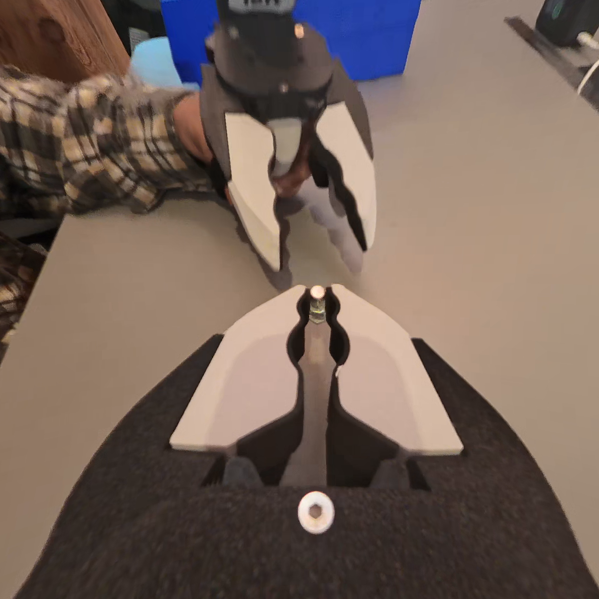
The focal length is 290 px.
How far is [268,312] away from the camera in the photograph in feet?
0.35

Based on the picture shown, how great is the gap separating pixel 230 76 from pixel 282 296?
14.4 centimetres

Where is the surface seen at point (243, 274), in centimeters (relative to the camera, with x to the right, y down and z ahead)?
(-4.8, -2.0, 25.7)

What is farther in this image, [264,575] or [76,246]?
[76,246]

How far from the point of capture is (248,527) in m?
0.05

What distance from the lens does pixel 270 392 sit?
75 millimetres

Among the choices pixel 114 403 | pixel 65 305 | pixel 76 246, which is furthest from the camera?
pixel 76 246

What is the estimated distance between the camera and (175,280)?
264 millimetres

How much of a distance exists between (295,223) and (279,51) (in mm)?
124

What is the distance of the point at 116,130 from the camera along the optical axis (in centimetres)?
27.6

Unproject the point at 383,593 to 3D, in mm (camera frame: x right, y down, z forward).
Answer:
(12, 41, 39)

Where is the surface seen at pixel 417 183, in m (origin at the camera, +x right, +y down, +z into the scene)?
(0.117, -0.113, 0.286)

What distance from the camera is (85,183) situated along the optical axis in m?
0.29

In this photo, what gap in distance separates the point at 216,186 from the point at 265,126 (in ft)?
0.32

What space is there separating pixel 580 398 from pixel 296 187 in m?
0.25

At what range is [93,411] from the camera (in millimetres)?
213

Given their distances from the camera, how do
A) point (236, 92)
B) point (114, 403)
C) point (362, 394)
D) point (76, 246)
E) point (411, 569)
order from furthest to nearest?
point (76, 246)
point (114, 403)
point (236, 92)
point (362, 394)
point (411, 569)

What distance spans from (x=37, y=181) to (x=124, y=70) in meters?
0.54

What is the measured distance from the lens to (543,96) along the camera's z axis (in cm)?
33.0

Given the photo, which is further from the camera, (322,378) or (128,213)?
(128,213)

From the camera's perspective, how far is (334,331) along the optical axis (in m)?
0.10

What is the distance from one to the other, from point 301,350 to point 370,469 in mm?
48

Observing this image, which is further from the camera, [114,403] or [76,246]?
[76,246]
